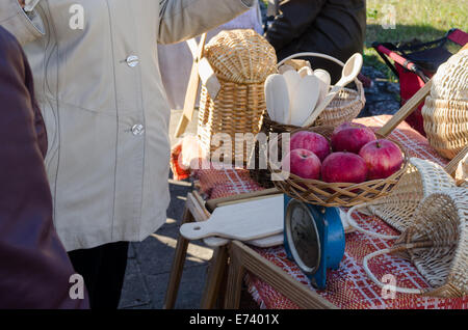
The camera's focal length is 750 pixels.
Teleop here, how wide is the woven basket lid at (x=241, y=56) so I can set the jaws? 0.20m
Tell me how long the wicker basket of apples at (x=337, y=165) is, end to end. 0.28m
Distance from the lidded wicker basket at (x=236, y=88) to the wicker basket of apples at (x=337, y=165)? 0.65m
